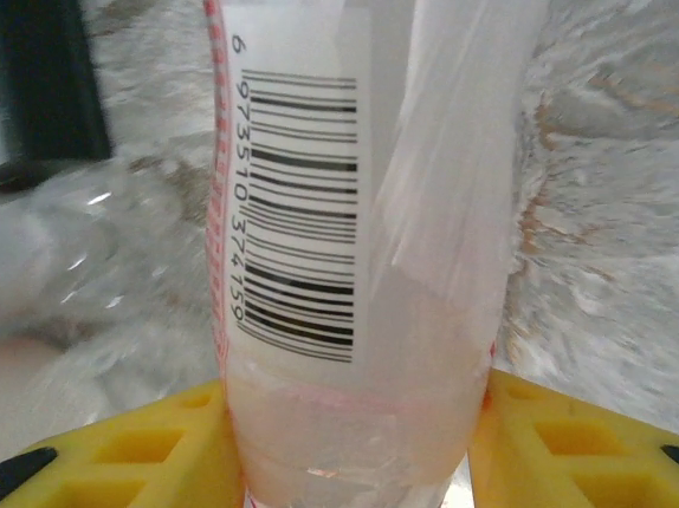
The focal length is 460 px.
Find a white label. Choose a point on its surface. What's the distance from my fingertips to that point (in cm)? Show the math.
Where the fingertips would meet: pixel (358, 399), depth ~ 9.3 cm
White label: pixel (297, 256), depth ~ 6.2 cm
Forward = object depth - fingertip depth = 6.2 - 9.3 = -3.1 cm
Right of the fingertips ~ -0.8 cm
Down from the fingertips ~ -3.1 cm
Straight-line distance = sqrt(forward**2 + right**2 + down**2) = sqrt((-3.1)**2 + (-0.8)**2 + (-3.1)**2) = 4.5 cm
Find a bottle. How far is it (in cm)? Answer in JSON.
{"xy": [370, 59], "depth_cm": 5.4}
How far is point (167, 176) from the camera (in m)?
0.210
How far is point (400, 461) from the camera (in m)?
0.070
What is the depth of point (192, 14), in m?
0.193
